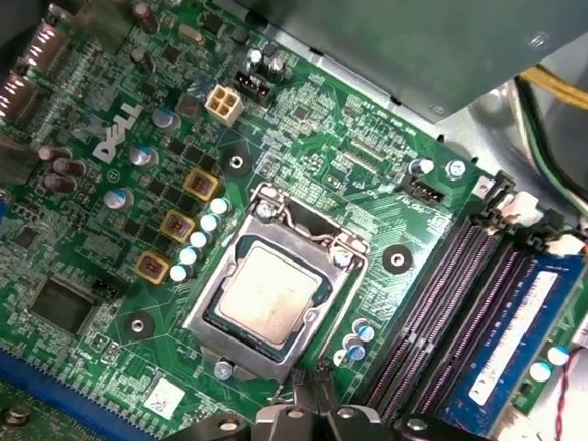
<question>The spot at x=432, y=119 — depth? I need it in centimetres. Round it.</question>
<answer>Its depth is about 17 cm.</answer>
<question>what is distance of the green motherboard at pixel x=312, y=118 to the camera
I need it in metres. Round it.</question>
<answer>The green motherboard at pixel x=312, y=118 sits about 0.16 m away.</answer>
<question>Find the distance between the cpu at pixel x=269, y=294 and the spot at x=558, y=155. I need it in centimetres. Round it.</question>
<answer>Around 14 cm.</answer>
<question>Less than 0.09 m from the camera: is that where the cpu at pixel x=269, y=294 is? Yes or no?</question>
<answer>no</answer>
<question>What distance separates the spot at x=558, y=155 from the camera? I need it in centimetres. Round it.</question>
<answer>About 18 cm.</answer>
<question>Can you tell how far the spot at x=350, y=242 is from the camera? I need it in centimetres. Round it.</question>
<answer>Looks like 16 cm.</answer>
